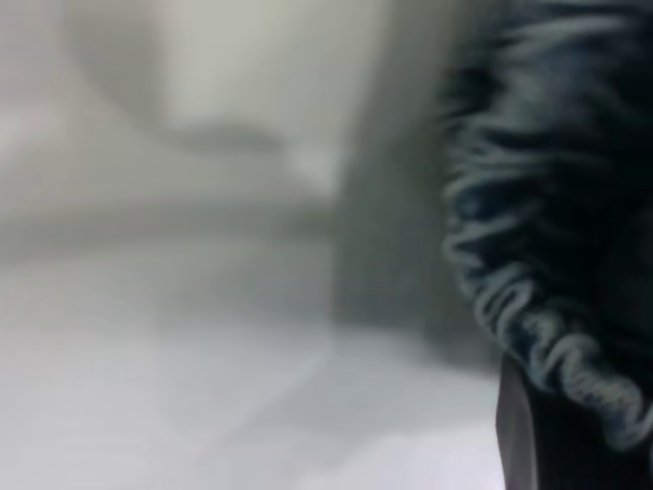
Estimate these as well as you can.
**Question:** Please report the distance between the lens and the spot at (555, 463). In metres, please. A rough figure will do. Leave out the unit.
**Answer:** 0.09

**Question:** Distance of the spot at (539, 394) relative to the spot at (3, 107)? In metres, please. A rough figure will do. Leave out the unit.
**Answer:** 0.10

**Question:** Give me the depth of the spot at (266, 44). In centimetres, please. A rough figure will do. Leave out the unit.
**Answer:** 10

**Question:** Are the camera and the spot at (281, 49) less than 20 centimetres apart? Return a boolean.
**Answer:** True

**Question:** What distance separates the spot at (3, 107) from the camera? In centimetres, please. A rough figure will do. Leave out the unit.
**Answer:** 10

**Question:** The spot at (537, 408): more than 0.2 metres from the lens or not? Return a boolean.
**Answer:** False

